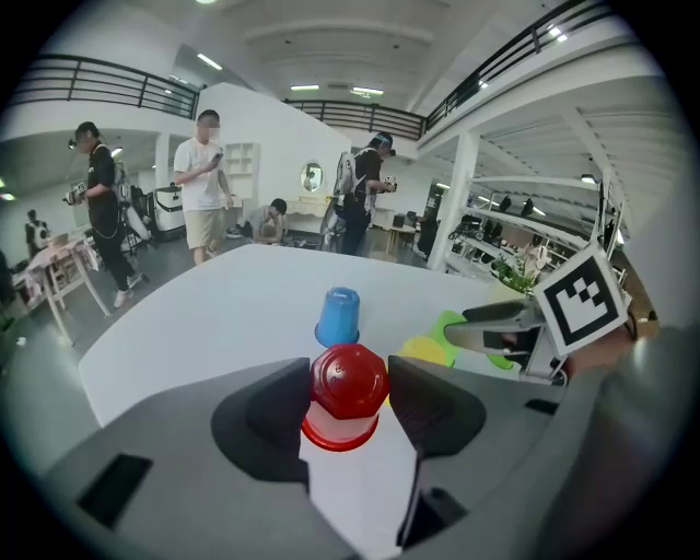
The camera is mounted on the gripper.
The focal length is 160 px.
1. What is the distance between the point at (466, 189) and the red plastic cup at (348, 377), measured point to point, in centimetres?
~333.2 cm
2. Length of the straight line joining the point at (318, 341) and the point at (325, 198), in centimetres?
~350.4 cm
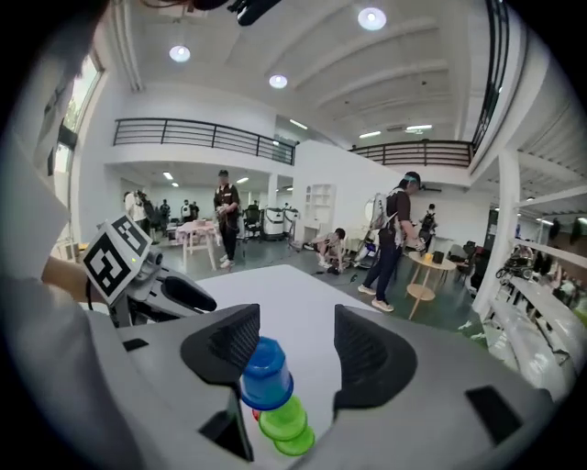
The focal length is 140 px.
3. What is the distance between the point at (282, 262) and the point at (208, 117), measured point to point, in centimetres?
~498.8 cm
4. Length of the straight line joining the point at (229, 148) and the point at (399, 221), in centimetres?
~506.1 cm
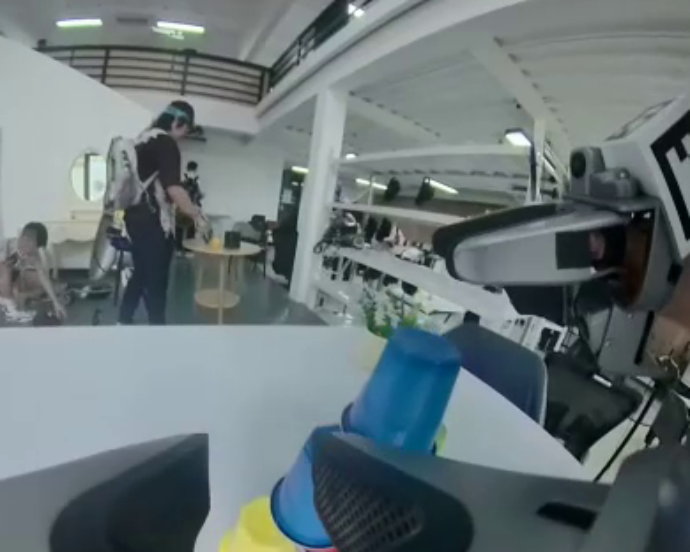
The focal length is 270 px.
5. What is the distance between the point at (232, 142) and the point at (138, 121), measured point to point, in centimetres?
~322.4 cm
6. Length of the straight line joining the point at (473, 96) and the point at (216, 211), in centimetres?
~530.2 cm
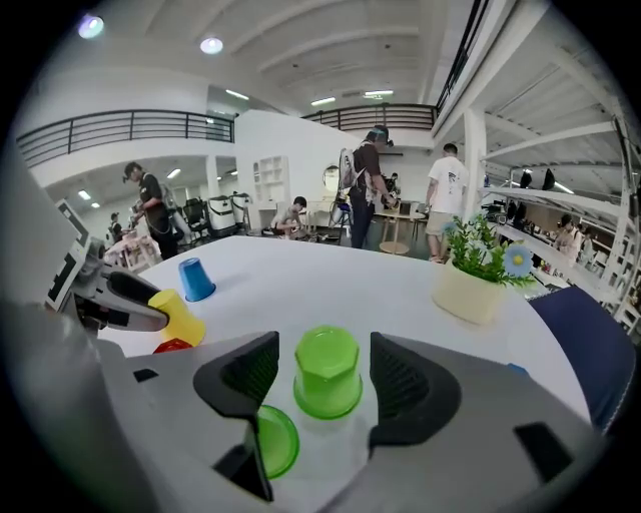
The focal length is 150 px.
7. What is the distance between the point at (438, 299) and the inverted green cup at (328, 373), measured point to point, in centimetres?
~26.6 cm
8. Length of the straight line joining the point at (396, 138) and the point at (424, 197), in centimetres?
~237.8 cm
